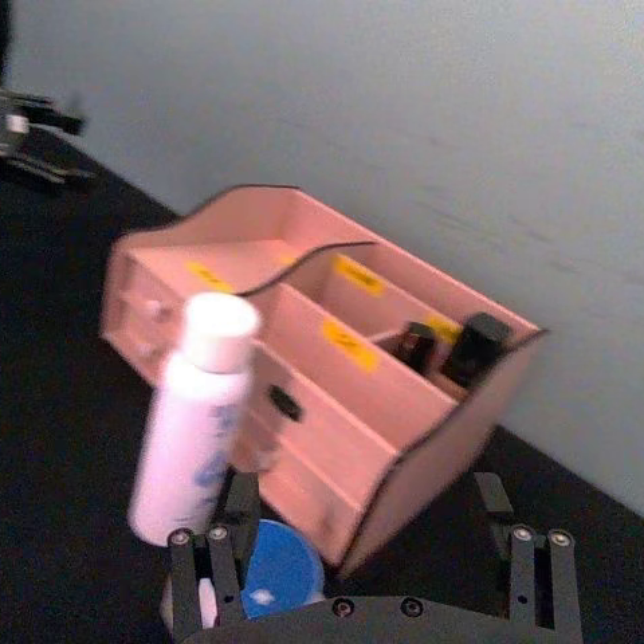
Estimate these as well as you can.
(1) Looking at the picture, what's the actual width of the bottle at [191, 430], in cm? Tell me briefly.
Solution: 4.5 centimeters wide.
(2) What's farther from the viewpoint: the blue lid at [275, 578] or the box at [319, 404]? Answer in a sentence.
Solution: I think the box.
(3) What's the distance from my viewpoint to the bottle at [191, 430], in cm? Tell me briefly.
Solution: Roughly 25.3 centimeters.
